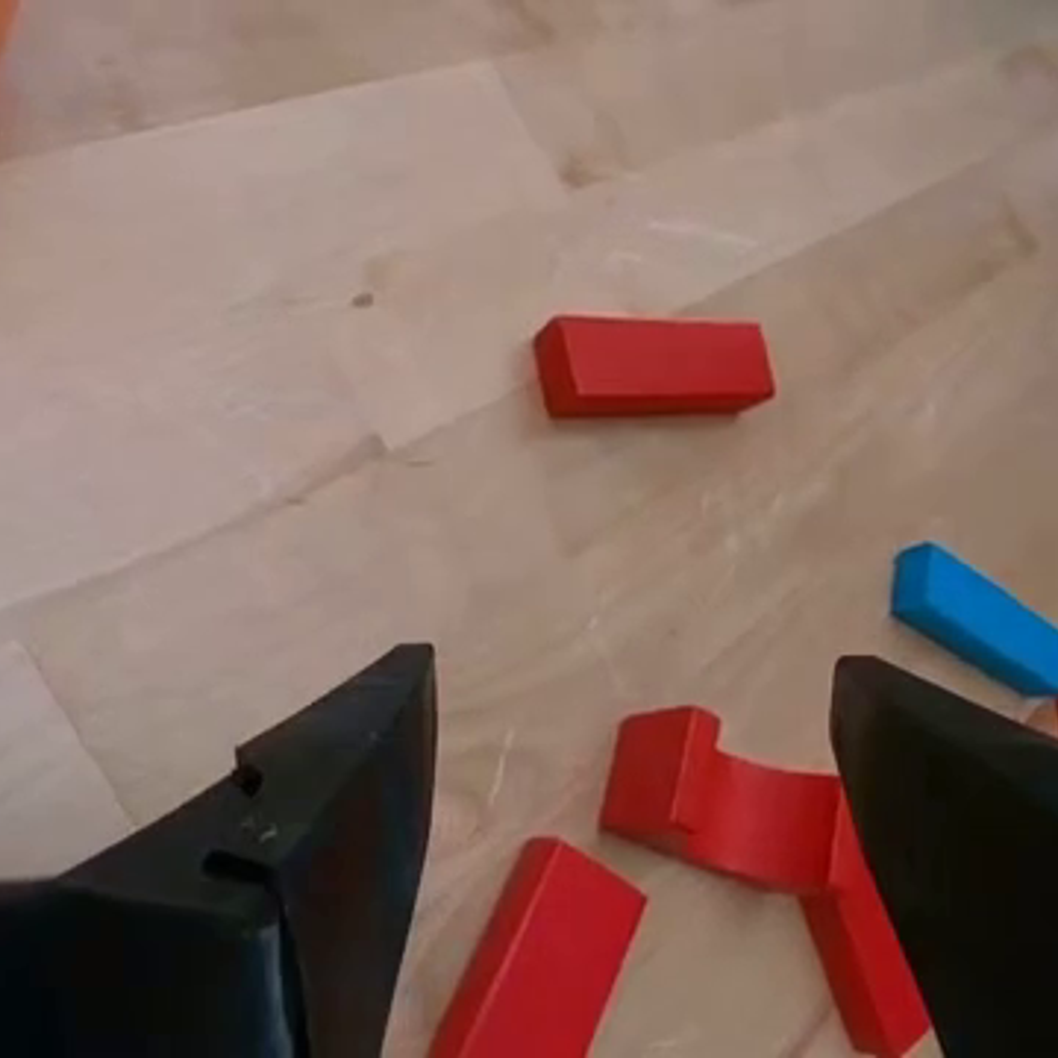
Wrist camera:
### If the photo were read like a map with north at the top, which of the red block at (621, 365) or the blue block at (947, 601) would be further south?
the blue block

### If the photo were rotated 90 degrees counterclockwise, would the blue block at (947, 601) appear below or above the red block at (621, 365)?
above

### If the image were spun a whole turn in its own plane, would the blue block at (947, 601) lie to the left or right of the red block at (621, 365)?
right

